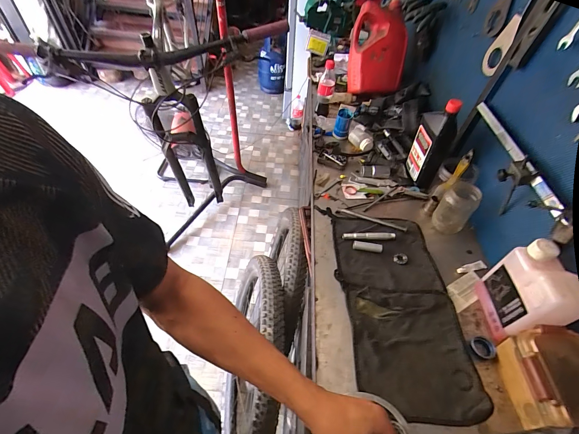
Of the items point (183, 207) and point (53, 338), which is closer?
point (53, 338)

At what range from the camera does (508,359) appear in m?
0.49

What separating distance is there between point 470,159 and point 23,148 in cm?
82.5

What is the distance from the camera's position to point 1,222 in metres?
0.16

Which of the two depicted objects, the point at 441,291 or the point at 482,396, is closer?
the point at 482,396

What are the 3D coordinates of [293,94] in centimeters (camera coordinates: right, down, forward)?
(2.8, -97.4, 224.7)

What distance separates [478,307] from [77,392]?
0.67 metres

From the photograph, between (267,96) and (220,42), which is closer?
(220,42)

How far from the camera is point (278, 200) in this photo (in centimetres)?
191.5

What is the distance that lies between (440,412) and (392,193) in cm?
50.3

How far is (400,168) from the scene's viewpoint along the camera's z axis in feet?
2.76

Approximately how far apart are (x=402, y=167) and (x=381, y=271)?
0.37 metres

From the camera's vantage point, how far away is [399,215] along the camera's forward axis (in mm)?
749

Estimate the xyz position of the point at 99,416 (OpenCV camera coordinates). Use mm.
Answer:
(-126, 132, 188)

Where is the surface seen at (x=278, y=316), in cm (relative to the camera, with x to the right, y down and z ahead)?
(-2.8, 25.7, 73.5)

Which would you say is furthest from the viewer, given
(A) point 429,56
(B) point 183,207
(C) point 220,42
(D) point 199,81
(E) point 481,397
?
(D) point 199,81

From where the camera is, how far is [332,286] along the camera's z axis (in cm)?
60.3

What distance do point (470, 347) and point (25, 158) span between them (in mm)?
682

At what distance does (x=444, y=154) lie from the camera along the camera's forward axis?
2.360 ft

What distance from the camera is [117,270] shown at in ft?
0.80

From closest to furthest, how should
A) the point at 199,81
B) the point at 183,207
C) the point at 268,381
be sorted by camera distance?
the point at 268,381
the point at 183,207
the point at 199,81

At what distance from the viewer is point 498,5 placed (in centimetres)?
66.0

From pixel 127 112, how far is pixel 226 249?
1590 millimetres
